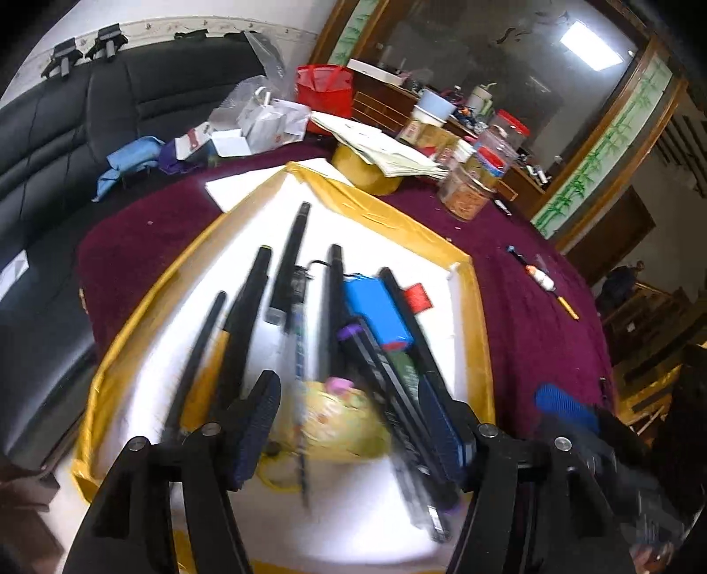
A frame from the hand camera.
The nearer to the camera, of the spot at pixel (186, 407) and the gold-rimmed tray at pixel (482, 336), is the spot at pixel (186, 407).
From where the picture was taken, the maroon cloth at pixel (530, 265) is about forty-six centimetres away.
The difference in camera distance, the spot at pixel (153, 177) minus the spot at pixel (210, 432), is fifty-six centimetres.
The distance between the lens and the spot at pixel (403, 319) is twenty-one centimetres.
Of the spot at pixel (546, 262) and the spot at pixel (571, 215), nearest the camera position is the spot at pixel (546, 262).
